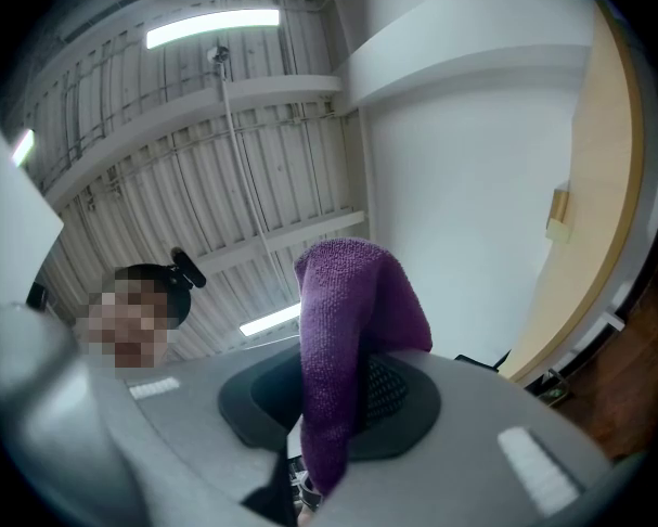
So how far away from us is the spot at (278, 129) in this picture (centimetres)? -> about 139.4 centimetres
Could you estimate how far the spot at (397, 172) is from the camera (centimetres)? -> about 140.4 centimetres
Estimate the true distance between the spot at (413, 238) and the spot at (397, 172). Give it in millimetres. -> about 680 millimetres
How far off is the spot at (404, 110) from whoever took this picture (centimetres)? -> about 98.2 centimetres
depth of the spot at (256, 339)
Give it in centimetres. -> about 247.7 centimetres
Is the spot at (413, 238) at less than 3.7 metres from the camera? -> yep
